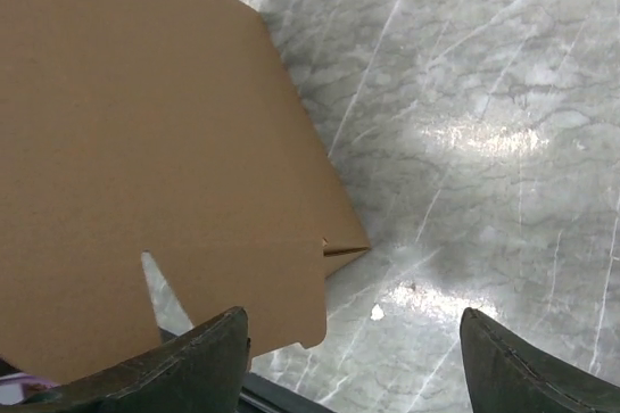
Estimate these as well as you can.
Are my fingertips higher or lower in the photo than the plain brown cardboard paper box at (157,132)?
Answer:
lower
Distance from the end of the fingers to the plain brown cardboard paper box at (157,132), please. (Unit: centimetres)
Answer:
10.1 centimetres
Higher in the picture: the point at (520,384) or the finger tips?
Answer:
the finger tips
